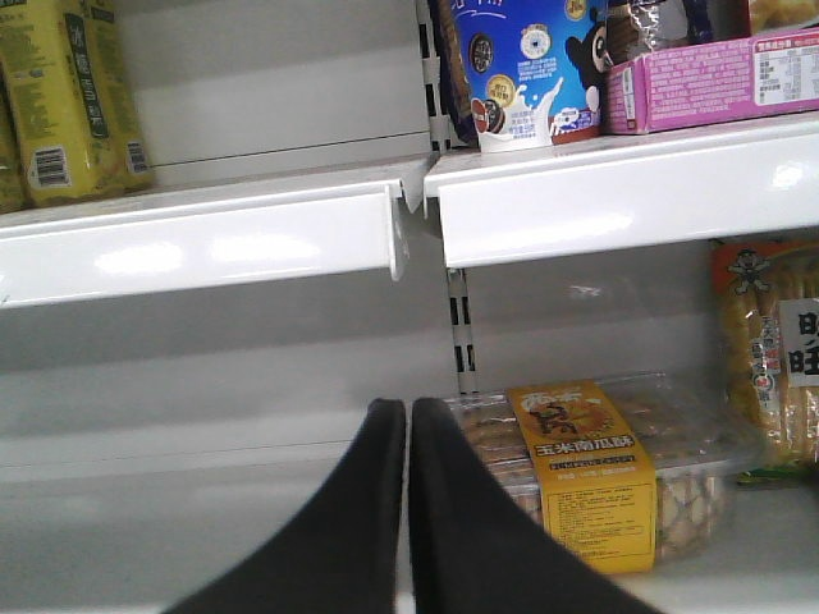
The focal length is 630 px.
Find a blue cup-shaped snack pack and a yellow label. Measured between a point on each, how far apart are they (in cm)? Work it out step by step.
Blue cup-shaped snack pack: pixel (531, 63), depth ≈ 31.7 cm
Yellow label: pixel (589, 472), depth ≈ 39.7 cm
Offset across the image ≈ 23.4 cm
Depth offset = 39.7 − 31.7 = 8.0 cm
Distance = √(offset across the image² + depth offset²) = √(23.4² + 8.0²) = 24.7 cm
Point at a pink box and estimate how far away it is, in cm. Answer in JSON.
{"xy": [718, 85], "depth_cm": 27.9}
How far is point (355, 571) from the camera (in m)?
0.064
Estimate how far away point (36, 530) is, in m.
0.608
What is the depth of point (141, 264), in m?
0.254
